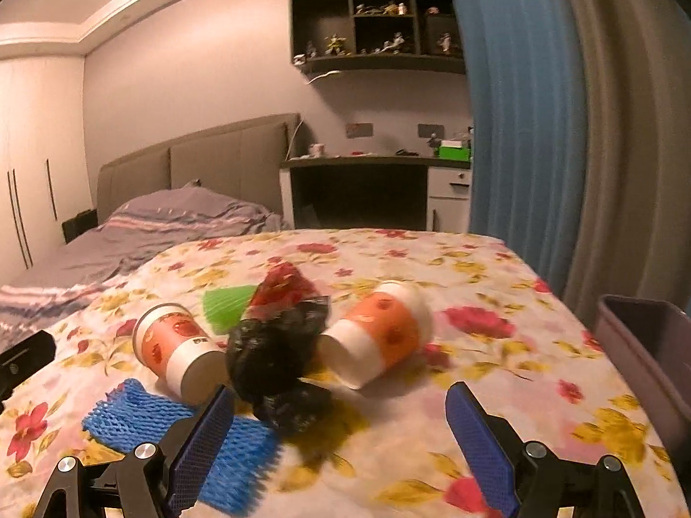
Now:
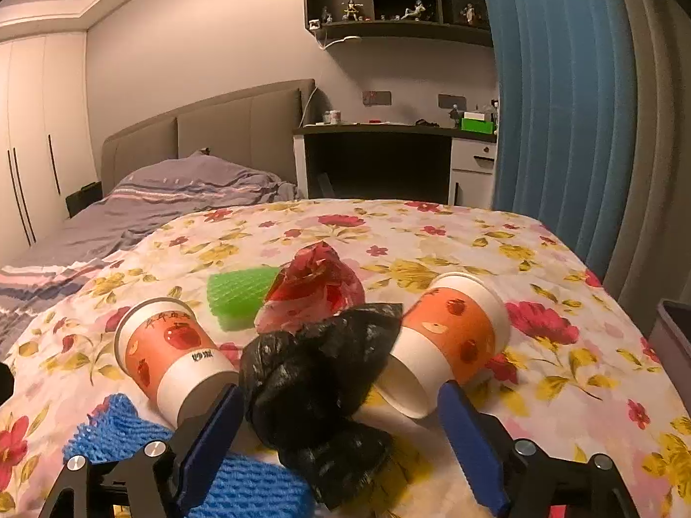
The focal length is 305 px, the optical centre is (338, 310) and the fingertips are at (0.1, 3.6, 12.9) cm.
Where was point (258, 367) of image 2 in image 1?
[238, 340]
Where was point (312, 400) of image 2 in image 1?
[273, 360]
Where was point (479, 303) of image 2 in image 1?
[405, 302]
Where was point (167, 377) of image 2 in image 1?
[175, 354]
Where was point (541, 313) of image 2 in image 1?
[481, 315]
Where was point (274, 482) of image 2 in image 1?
[247, 428]
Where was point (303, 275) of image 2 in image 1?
[273, 286]
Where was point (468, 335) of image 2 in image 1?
[392, 323]
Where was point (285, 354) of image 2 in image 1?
[256, 331]
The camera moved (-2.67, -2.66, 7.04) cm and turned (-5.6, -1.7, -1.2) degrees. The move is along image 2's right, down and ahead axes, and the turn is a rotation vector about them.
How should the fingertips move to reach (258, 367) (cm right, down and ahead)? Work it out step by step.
In image 1: (238, 340)
Lens distortion: small
Without the rotation = (238, 340) rotated by (5.6, 1.7, 1.2) degrees = (248, 308)
Disparity in y = 308 - 367 = -59 px
Pixels from centre = 308 - 310 = -2 px
Depth = (focal length × move down - pixels from centre × move ahead) / disparity = (305 × (-2.66) - (-2) × 7.04) / (-59) = (-811.3 - (-14.08)) / (-59) = -797.22 / (-59) = 13.5 cm
Right of the camera ≈ -3.7 cm
Down from the camera ≈ 2.6 cm
Offset = (right, down, depth) - fingertips = (-3.7, 2.6, 13.5) - (0.1, 3.6, 12.9) = (-3.8, -1.0, 0.6) cm
Would closing now pinch that exact spot? maybe
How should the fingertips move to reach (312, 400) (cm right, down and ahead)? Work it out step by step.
In image 1: (273, 360)
Lens distortion: small
Without the rotation = (273, 360) rotated by (5.6, 1.7, 1.2) degrees = (282, 328)
Disparity in y = 328 - 400 = -72 px
Pixels from centre = 328 - 310 = 18 px
Depth = (focal length × move down - pixels from centre × move ahead) / disparity = (305 × (-2.66) - 18 × 7.04) / (-72) = (-811.3 - 126.72) / (-72) = -938.02 / (-72) = 13.0 cm
Right of the camera ≈ -1.1 cm
Down from the camera ≈ 4.0 cm
Offset = (right, down, depth) - fingertips = (-1.1, 4.0, 13.0) - (0.1, 3.6, 12.9) = (-1.2, 0.4, 0.1) cm
Would closing now pinch that exact spot? yes
